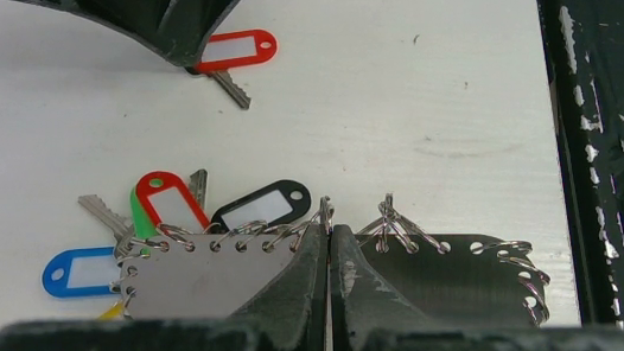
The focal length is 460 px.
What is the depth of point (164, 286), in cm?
16.8
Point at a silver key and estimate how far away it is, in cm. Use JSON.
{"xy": [223, 77], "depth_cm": 24.6}
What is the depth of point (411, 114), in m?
0.239
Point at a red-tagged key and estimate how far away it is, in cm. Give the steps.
Location: (167, 202)
Edge pixels: (149, 219), (189, 192)
Apparent size = √((189 − 149)² + (219 − 192)²) = 48 px
Real size ≈ 2.1 cm
Depth = focal length × real size / apparent size = 460 × 2.1 / 48 = 20.1 cm
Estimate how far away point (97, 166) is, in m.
0.228
